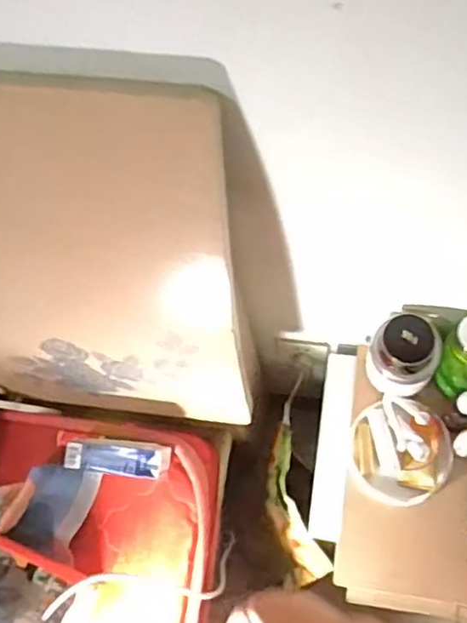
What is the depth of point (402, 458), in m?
0.871
